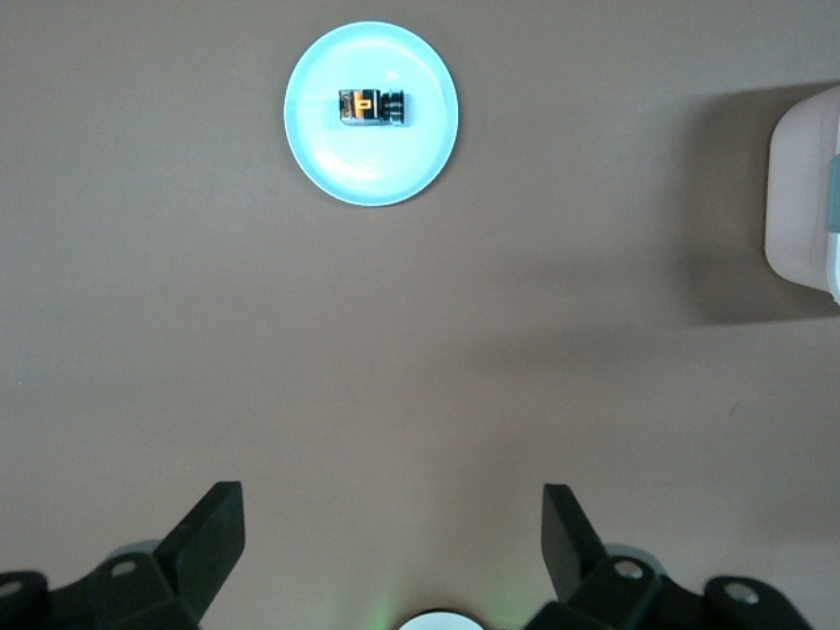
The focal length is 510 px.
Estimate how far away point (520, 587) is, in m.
0.674
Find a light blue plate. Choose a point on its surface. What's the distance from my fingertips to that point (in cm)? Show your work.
Where the fingertips would meet: pixel (392, 513), depth ≈ 16.4 cm
Light blue plate: pixel (383, 164), depth ≈ 56.0 cm
Forward = object depth − fingertip depth = 56.0 − 16.4 = 39.6 cm
Right of the fingertips ≈ -3.4 cm
Down from the fingertips ≈ -23.4 cm
Straight-line distance = √(forward² + right² + down²) = √(39.6² + (-3.4)² + (-23.4)²) = 46.1 cm
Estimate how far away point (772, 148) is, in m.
0.537
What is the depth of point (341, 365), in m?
0.614
